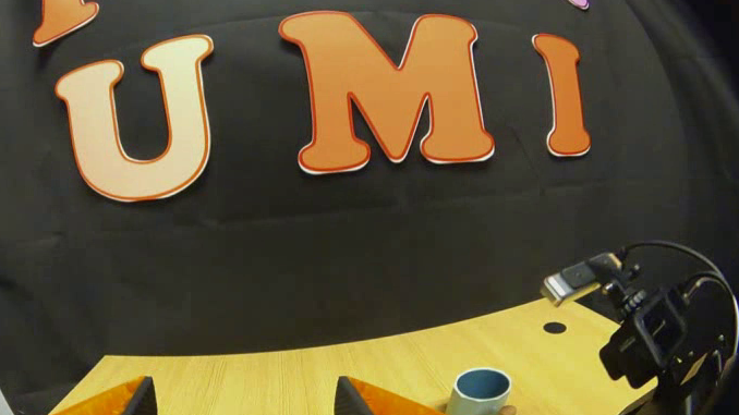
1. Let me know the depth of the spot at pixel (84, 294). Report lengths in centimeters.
The camera is 45.2 centimeters from the spot at pixel (84, 294).
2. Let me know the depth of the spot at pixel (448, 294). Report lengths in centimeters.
The camera is 64.4 centimeters from the spot at pixel (448, 294).
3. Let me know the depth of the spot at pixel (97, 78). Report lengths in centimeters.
The camera is 44.3 centimeters from the spot at pixel (97, 78).
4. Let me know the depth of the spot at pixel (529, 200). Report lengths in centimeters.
The camera is 68.4 centimeters from the spot at pixel (529, 200).
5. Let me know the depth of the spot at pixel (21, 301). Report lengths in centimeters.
The camera is 40.2 centimeters from the spot at pixel (21, 301).
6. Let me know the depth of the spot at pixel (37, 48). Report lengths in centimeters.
The camera is 39.4 centimeters from the spot at pixel (37, 48).
